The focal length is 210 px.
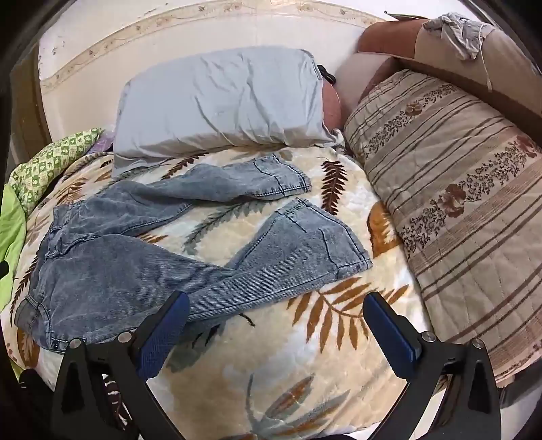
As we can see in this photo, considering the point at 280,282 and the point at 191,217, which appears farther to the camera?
the point at 191,217

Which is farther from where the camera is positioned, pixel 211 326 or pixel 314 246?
pixel 314 246

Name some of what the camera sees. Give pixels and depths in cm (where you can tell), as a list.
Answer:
- jeans [112,267]: 22.8 cm
- blanket [271,355]: 19.0 cm
- striped brown quilt [457,176]

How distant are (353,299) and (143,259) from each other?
0.888 feet

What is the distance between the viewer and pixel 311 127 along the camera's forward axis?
49.9 cm

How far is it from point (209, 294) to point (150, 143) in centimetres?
46.1

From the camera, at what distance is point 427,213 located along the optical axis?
10.12 inches

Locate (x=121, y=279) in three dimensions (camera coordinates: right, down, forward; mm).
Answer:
(-204, 65, 217)

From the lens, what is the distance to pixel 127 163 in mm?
460

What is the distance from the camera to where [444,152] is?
0.840 feet

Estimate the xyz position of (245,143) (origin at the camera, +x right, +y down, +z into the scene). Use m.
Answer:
(-0.075, -0.229, 0.505)

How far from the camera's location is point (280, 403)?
0.156 m

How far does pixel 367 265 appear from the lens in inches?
10.10

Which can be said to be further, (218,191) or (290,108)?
(290,108)

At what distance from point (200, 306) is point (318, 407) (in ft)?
0.532

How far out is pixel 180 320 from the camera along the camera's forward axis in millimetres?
94

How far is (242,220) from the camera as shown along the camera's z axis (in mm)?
342

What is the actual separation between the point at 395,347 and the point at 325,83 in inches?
31.51
